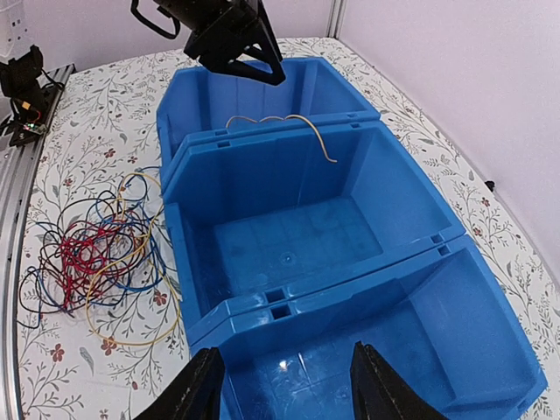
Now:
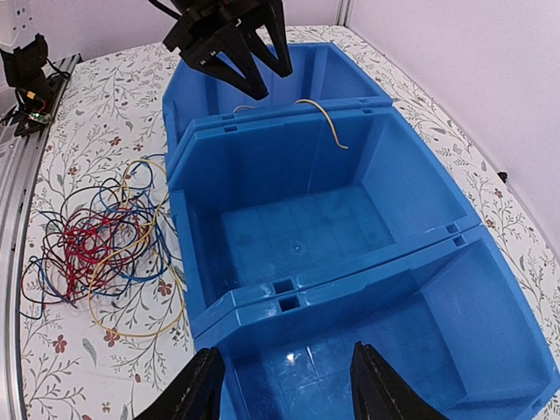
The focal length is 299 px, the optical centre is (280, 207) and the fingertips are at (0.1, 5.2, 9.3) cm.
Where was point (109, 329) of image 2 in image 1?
[106, 338]
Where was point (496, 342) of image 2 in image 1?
[483, 346]
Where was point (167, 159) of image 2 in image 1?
[162, 173]
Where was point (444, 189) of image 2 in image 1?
[430, 200]
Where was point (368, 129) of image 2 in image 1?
[356, 143]
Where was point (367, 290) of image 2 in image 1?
[355, 299]
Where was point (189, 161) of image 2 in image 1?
[183, 175]
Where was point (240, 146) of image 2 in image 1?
[232, 161]
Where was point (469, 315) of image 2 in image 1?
[456, 321]
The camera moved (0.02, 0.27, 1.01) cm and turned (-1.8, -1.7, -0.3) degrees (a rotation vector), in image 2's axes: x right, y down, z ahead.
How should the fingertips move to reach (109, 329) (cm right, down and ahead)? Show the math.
Match in image 1: (106, 338)
Lens distortion: too large to triangulate
Depth ≈ 23.8 cm
Right of the camera ≈ -16.5 cm
Down from the camera ≈ 11.7 cm
Offset = (right, down, depth) − fingertips = (-16.5, 11.7, 23.8) − (0.1, 5.2, 9.3) = (-16.6, 6.5, 14.5) cm
Between the fingers? no
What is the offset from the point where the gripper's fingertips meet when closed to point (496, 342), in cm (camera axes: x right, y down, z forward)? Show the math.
Match in image 1: (483, 346)
Lens distortion: too large to triangulate
Depth ≈ 18.4 cm
Right of the camera ≈ 17.8 cm
Down from the camera ≈ 11.1 cm
Offset = (right, down, depth) − fingertips = (17.8, 11.1, 18.4) − (0.1, 5.2, 9.3) = (17.7, 5.9, 9.1) cm
Between the fingers? no
